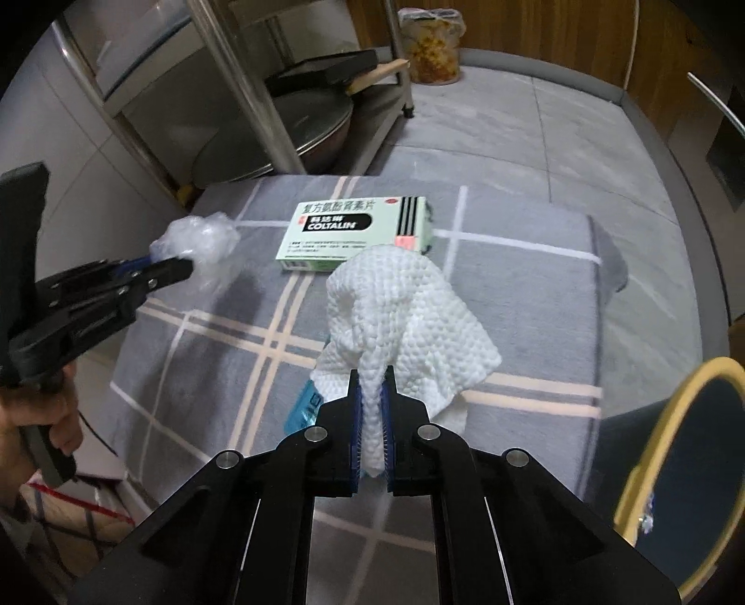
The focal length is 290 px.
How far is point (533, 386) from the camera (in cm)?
17.4
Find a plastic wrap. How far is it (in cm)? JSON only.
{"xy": [200, 239], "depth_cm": 17.5}
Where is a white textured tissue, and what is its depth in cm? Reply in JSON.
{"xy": [400, 307], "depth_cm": 11.7}
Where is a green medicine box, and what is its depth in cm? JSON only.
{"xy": [356, 232], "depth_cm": 23.6}
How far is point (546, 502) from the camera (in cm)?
4.9
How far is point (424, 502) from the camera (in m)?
0.16
